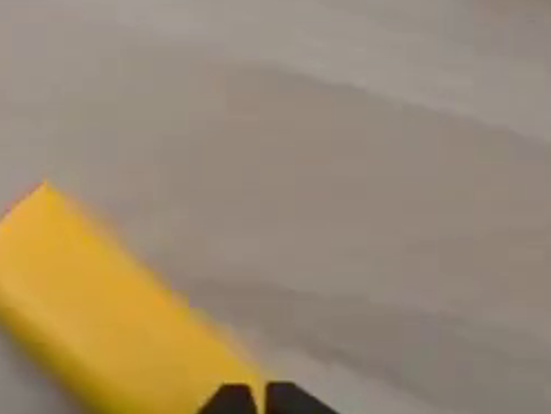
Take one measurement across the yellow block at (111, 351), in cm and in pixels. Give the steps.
Real size ≈ 2.5 cm
Edge pixels: (74, 393), (168, 289)
Apparent size = √((168 − 74)² + (393 − 289)²) = 140 px
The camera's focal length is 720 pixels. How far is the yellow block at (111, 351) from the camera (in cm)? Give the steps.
Distance from the camera = focal length × real size / apparent size = 720 × 2.5 / 140 = 12.9 cm
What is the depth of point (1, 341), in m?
0.14
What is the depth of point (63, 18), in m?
0.16
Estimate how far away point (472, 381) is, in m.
0.15
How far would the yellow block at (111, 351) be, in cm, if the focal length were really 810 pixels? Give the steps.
Distance from the camera = focal length × real size / apparent size = 810 × 2.5 / 140 = 14.5 cm
